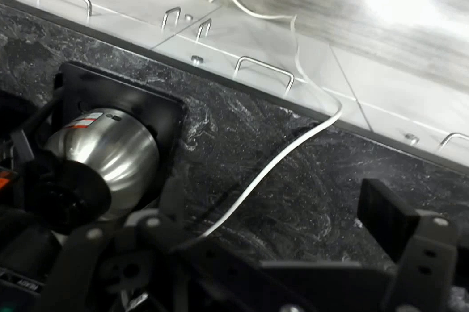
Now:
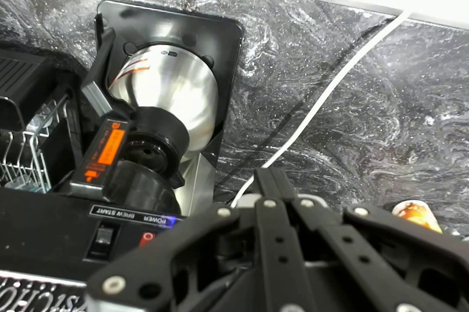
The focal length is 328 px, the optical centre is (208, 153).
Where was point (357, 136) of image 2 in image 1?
[291, 226]
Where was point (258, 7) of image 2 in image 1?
[200, 92]
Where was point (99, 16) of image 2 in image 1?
[60, 74]
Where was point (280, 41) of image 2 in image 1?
[220, 125]
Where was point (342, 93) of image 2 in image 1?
[275, 181]
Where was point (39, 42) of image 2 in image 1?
[6, 86]
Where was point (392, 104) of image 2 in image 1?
[322, 201]
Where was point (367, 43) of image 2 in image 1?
[296, 139]
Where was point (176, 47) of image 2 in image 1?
[124, 113]
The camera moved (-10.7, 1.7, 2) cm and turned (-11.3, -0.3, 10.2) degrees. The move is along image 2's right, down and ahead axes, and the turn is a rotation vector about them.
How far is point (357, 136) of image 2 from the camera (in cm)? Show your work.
Same point in image 1: (291, 226)
Lens distortion: small
Without the rotation = (291, 226) rotated by (11.3, 0.3, -10.2) degrees = (297, 145)
Shift in x = 297 - 357 = -60 px
Pixels from centre = 297 - 208 = 89 px
Depth = (focal length * move right - pixels from centre * move ahead) / shift = (328 * (-10.7) - 89 * 2) / (-60) = (-3509.6 - 178) / (-60) = -3687.6 / (-60) = 61.5 cm
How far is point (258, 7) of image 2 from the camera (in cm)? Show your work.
Same point in image 1: (200, 92)
Lens distortion: small
Without the rotation = (200, 92) rotated by (11.3, 0.3, -10.2) degrees = (184, 24)
Shift in x = 184 - 258 = -74 px
Pixels from centre = 184 - 208 = -24 px
Depth = (focal length * move right - pixels from centre * move ahead) / shift = (328 * (-10.7) - (-24) * 2) / (-74) = (-3509.6 - (-48)) / (-74) = -3461.6 / (-74) = 46.8 cm
